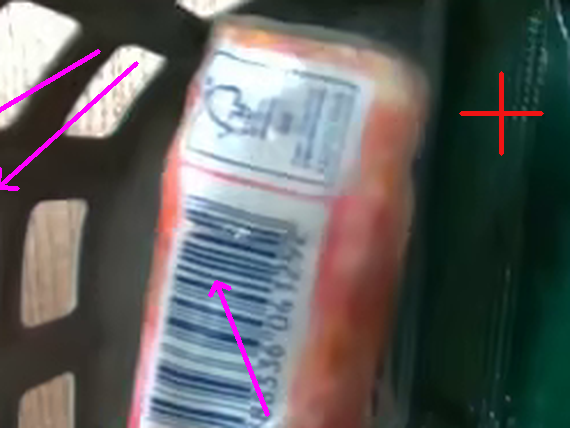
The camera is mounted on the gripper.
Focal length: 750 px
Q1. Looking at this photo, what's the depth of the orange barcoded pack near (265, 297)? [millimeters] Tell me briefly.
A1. 76 millimeters, roughly.

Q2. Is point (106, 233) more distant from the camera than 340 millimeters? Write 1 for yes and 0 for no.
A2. 0

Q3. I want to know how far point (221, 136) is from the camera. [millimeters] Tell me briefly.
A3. I'd estimate 75 millimeters.

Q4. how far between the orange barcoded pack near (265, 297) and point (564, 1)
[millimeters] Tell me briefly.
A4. Estimated: 97 millimeters.

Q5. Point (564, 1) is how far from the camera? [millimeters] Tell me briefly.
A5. Approximately 138 millimeters.

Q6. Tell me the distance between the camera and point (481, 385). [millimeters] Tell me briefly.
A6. Maybe 145 millimeters.

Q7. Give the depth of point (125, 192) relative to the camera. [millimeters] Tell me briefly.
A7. The depth is 172 millimeters.

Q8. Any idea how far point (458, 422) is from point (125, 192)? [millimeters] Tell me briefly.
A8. 87 millimeters

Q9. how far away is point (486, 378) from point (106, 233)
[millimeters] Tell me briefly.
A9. roughly 89 millimeters

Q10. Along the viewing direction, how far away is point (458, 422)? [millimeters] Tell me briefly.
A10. Approximately 146 millimeters.

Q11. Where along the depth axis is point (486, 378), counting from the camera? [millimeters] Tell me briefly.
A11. It's about 145 millimeters away.

